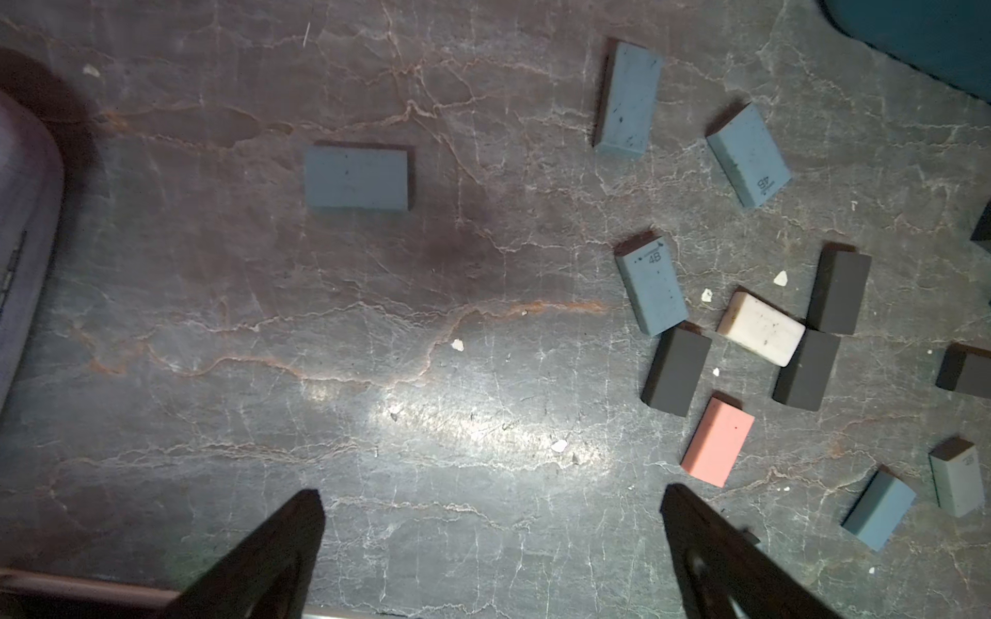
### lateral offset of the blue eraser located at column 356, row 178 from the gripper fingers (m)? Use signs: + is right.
-0.060

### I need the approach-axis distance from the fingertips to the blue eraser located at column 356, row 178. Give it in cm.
10.1

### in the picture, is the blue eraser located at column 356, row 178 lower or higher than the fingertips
higher

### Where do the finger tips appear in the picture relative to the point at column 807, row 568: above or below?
above

